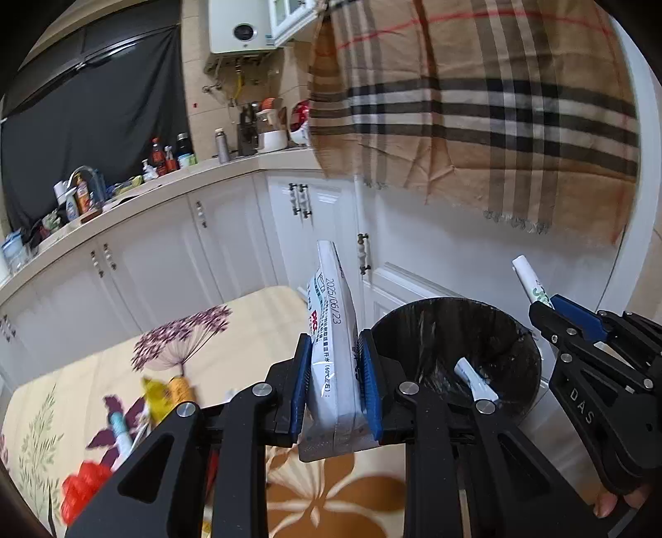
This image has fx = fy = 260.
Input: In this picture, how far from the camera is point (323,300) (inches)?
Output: 4.4 in
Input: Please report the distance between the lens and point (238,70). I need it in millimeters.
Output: 1059 mm
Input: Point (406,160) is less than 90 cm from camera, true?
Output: Yes
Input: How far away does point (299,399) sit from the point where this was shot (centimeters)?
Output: 7.6 cm
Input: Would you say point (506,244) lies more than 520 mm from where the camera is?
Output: No
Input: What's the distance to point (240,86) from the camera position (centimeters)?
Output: 114.1 cm
